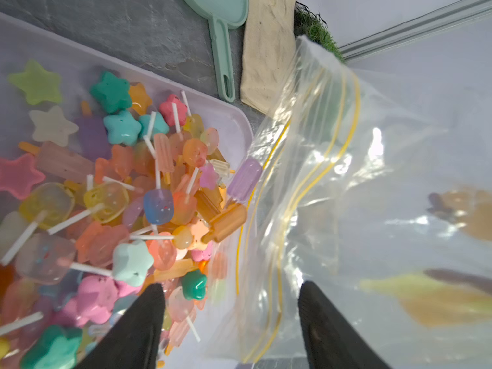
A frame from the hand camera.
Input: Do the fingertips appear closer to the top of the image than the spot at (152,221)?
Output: No.
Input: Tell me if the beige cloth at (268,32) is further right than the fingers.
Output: Yes.
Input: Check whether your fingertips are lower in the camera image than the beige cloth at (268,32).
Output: Yes.
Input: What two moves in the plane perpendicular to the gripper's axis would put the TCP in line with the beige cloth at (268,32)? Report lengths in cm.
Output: 6 cm right / 11 cm up.
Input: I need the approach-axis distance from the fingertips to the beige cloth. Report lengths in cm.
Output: 29 cm.
